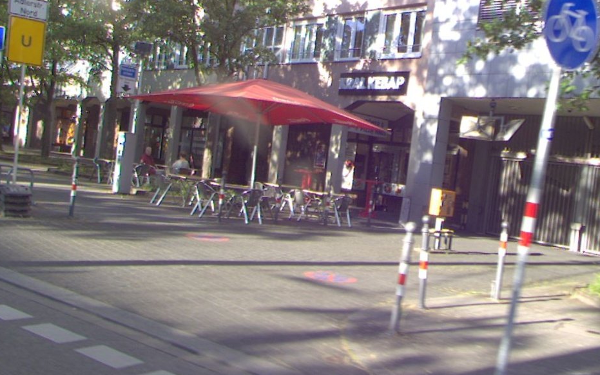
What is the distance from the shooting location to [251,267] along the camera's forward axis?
9.08 m

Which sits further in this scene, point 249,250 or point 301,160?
point 301,160

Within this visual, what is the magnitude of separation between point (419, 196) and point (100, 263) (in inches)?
442

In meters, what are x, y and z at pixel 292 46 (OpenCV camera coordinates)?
(-0.24, -4.99, 23.54)

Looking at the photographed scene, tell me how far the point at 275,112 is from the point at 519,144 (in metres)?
8.21

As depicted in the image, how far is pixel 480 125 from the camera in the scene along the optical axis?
1688cm

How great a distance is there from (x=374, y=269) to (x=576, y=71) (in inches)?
246

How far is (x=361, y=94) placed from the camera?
20191mm

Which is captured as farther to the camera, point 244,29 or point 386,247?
point 244,29

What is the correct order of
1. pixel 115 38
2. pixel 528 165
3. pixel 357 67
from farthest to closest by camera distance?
pixel 115 38 > pixel 357 67 > pixel 528 165

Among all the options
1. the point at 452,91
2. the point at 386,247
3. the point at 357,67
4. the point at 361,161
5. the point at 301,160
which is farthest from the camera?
the point at 301,160

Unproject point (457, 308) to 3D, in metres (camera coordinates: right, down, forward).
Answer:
(1.94, 1.43, 7.63)

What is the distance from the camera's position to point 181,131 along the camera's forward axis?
2952 cm

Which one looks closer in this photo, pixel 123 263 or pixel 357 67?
pixel 123 263

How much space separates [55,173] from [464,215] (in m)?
13.9

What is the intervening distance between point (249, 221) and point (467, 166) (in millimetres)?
8397

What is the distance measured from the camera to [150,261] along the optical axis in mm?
8738

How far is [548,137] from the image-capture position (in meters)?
21.8

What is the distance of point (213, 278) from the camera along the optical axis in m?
8.05

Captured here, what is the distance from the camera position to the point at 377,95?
65.0 feet

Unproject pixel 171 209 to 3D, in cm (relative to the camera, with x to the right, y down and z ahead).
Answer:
(-300, 48, 1554)

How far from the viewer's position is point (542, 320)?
7315mm

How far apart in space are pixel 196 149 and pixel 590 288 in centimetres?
2711
